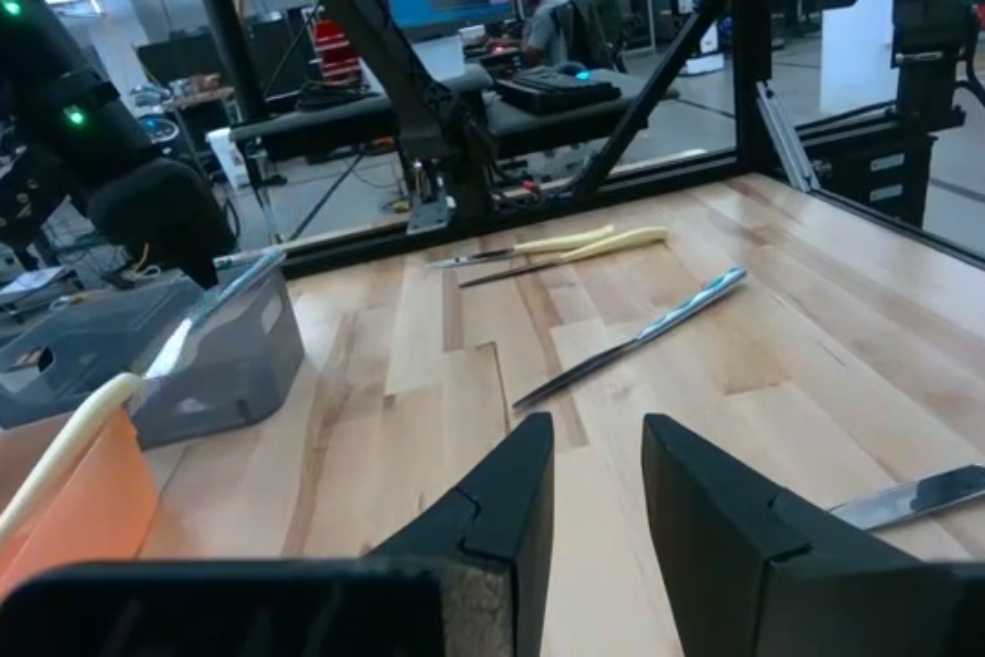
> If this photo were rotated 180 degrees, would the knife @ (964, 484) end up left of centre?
yes
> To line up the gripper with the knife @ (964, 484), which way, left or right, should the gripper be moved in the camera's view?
right
